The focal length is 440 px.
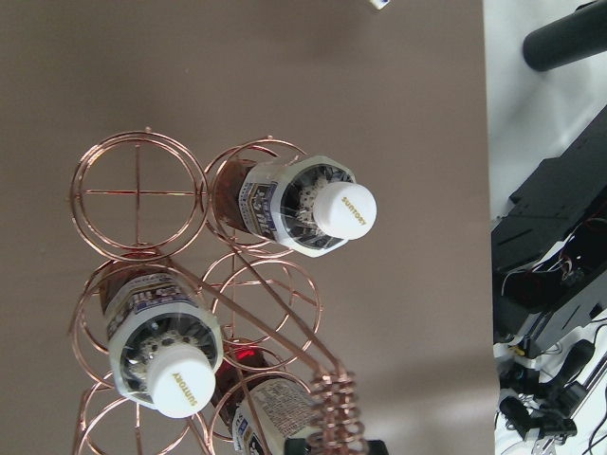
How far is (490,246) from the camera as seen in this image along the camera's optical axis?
62.2 centimetres

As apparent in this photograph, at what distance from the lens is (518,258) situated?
0.617 m

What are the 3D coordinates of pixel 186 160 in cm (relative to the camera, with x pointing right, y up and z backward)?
(-13.3, 7.9, -50.0)

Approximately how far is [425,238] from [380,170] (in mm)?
112

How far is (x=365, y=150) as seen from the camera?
56.1 cm

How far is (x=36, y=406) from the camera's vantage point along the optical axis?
477 millimetres

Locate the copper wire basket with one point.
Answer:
(137, 194)

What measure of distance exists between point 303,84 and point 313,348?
0.328 meters

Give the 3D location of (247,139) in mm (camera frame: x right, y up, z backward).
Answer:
(-67, 106, -519)

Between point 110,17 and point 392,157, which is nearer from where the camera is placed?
point 110,17

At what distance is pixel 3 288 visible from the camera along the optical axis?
459 mm

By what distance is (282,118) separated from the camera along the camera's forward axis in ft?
1.733

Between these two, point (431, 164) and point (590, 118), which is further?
point (590, 118)

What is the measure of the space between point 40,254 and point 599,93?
0.909 meters

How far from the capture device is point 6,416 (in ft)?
1.540

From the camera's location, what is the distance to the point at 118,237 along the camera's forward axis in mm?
487

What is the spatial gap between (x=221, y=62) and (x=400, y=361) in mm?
444
